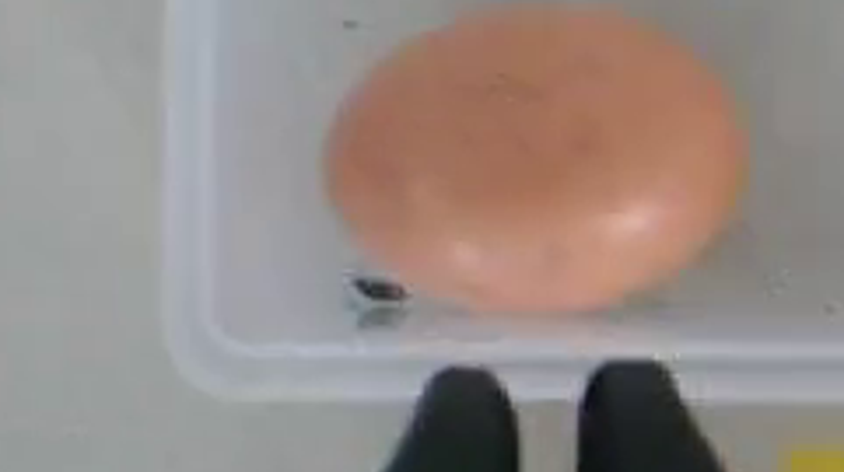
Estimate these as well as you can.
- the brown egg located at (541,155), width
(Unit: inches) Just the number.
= 2.1
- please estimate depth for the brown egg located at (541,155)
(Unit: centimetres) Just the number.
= 21.4
